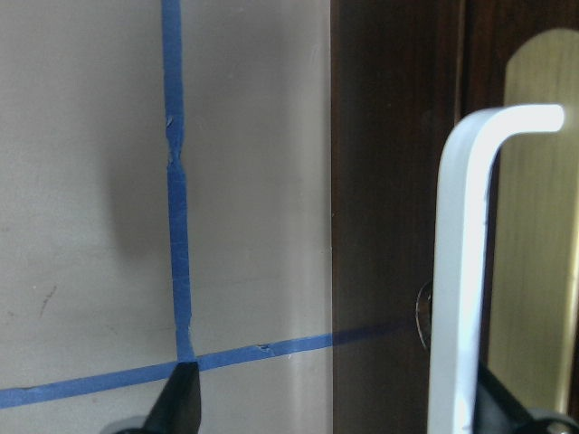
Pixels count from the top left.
left or right to line up w/ the small white handle at (461, 272)? -> right
Tell me how to nudge the arm so it's aiming right at the drawer at (393, 180). -> 0.036m right, 0.071m up
What forward distance along the gripper's axis separates the fingertips from the drawer at (393, 180)? -> 0.047m
From the gripper's perspective, how far above or below its aim is the small white handle at (461, 272)? -> 0.043m up
